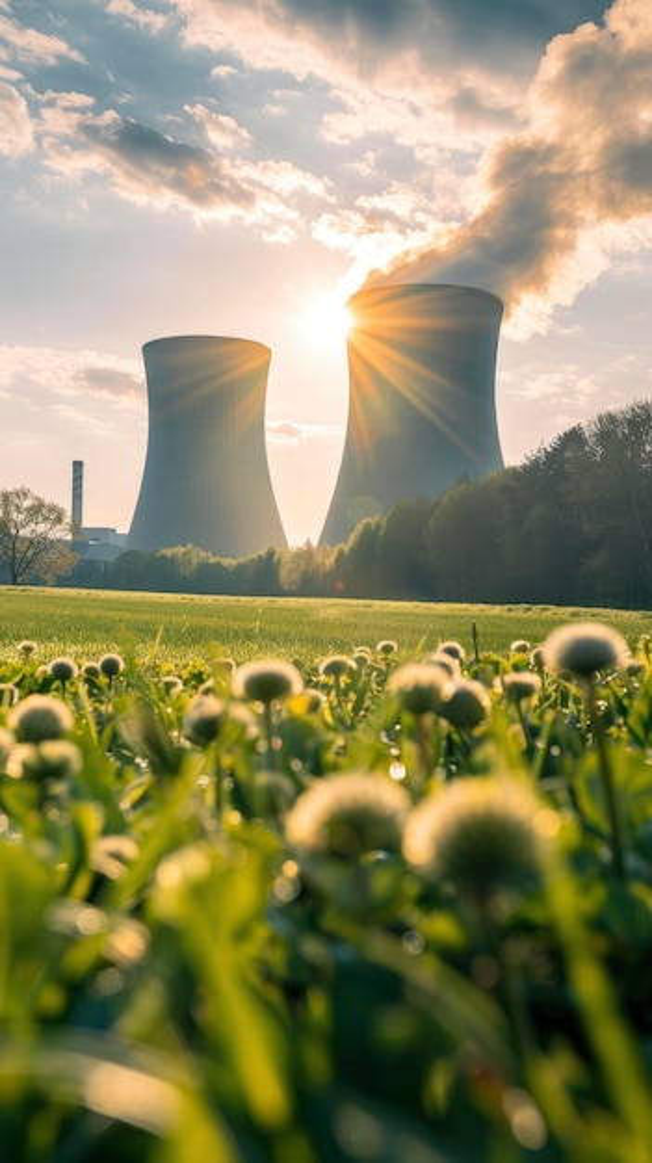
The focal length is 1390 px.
**Across, is the dandelion seed head @ (476, 835) bigger than 8 cm?**
no

**Which one's further back, the green stem @ (606, 783) or the dandelion seed head @ (476, 835)? Answer in a sentence.**
Checking the green stem @ (606, 783) against the dandelion seed head @ (476, 835), the farther from the camera turns out to be the green stem.

